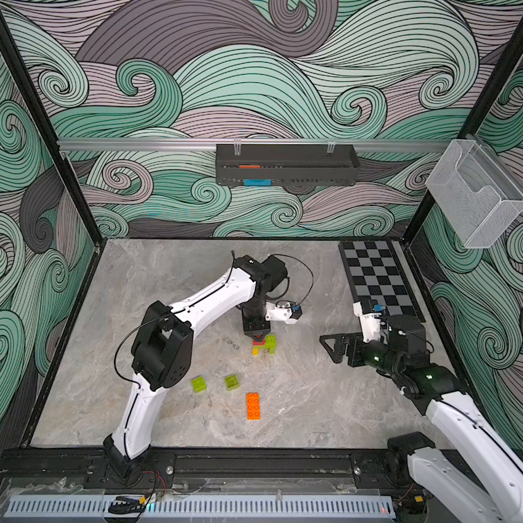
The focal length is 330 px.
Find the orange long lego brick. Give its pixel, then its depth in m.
(253, 402), 0.849 m
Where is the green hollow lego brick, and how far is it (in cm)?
(232, 382), 87.0 cm
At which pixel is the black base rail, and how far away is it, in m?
(367, 469), 0.741 m
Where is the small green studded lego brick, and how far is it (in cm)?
(198, 384), 86.8 cm
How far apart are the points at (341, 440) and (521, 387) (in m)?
0.452
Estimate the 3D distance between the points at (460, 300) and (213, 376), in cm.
78.0
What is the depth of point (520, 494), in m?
0.418
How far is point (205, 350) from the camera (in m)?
0.948
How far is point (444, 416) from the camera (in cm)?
52.0
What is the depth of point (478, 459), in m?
0.469
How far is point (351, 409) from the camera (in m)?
0.842
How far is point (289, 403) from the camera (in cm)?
85.1
